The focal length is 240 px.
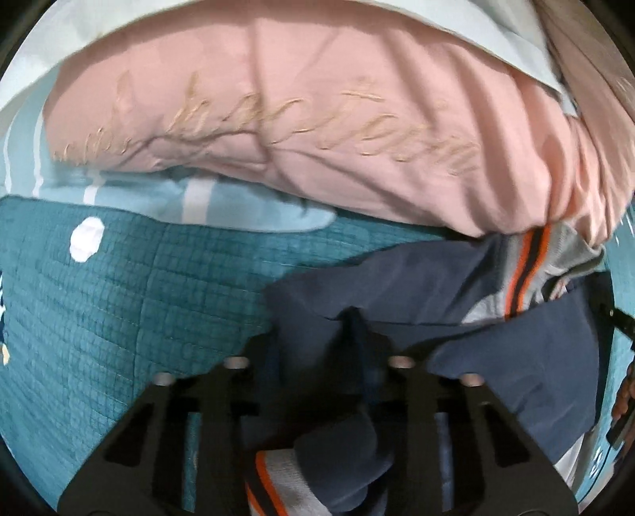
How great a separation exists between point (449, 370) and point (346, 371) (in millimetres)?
62

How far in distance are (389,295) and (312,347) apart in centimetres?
5.1

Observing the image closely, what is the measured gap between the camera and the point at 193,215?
5.12 inches

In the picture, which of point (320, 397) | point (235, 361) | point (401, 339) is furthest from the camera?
point (401, 339)

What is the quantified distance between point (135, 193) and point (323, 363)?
159 mm

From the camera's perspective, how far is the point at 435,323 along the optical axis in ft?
0.42

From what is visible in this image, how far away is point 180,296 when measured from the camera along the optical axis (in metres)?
0.12

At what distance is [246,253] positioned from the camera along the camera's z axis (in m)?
0.13

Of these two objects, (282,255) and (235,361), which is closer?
(235,361)

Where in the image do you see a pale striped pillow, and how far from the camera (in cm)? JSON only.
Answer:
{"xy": [199, 201], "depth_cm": 13.2}

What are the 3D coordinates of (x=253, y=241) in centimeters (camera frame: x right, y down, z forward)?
(-3.5, -0.8, 13.1)

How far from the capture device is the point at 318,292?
117mm

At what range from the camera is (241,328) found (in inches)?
4.45

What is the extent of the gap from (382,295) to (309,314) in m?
0.04

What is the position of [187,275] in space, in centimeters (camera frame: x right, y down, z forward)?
(-7.1, 1.1, 11.9)

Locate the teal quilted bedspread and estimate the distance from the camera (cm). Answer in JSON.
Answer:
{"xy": [119, 316], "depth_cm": 10.6}

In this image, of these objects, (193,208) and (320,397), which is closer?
(320,397)

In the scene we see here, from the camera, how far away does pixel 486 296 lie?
13.0cm

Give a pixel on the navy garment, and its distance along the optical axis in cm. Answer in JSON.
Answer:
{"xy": [496, 357], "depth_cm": 11.4}

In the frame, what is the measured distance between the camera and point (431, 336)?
122 millimetres

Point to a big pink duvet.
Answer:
(301, 131)
